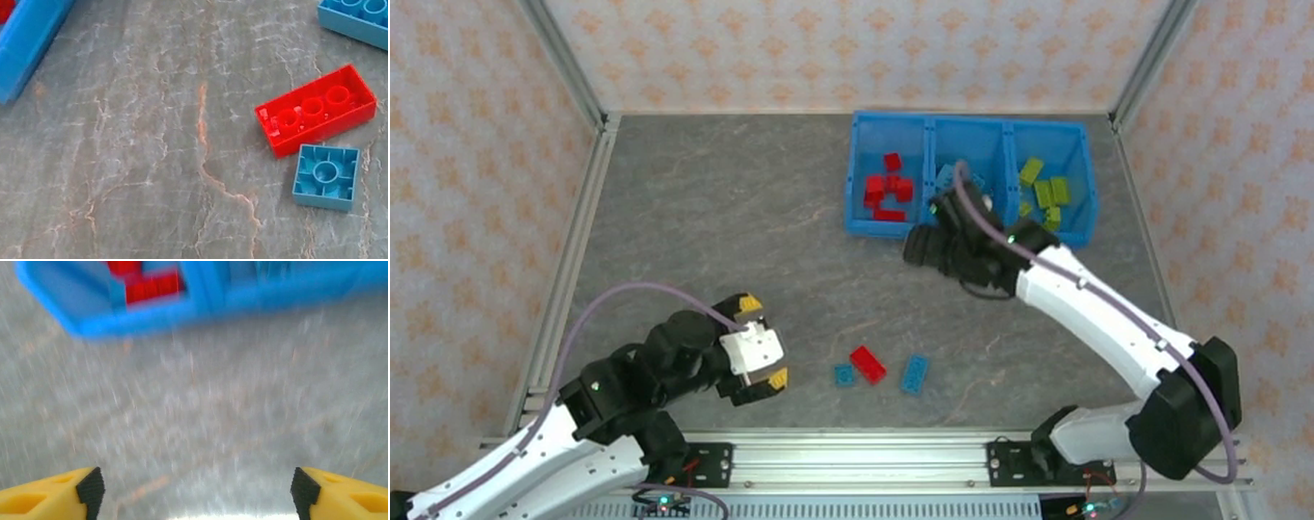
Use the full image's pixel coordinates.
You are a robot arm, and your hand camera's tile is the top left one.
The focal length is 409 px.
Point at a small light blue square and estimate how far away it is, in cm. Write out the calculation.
Pixel: (326, 176)
Endpoints: (320, 207), (330, 147)
Span in the image = √((330 - 320)² + (207 - 147)²) = 61 px
True span ≈ 3.6 cm
Depth = focal length · true span / span in the image = 409 · 3.6 / 61 = 24.1 cm
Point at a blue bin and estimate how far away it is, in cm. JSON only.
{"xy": [13, 69], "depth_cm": 36.9}
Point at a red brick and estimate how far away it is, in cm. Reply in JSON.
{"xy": [315, 108], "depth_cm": 25.5}
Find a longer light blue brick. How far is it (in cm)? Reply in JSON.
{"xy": [380, 13], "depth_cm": 25.6}
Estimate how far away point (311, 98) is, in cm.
25.2
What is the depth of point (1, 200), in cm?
35.9
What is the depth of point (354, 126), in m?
0.252
